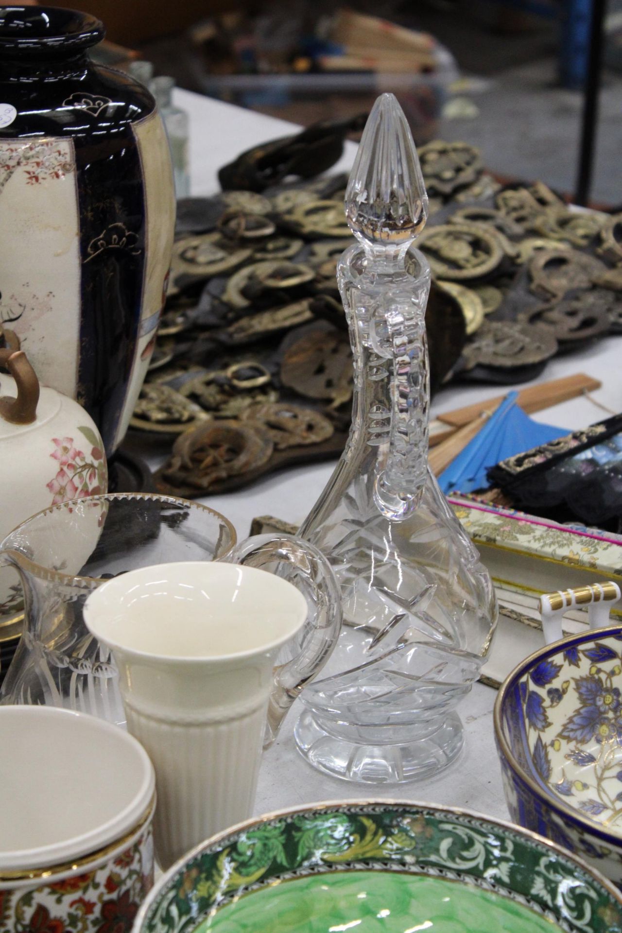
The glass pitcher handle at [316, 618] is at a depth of 0.78 m.
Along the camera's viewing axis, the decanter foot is 0.87 m out.
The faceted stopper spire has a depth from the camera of 0.81 m.
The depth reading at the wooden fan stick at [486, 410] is 1.24 m.
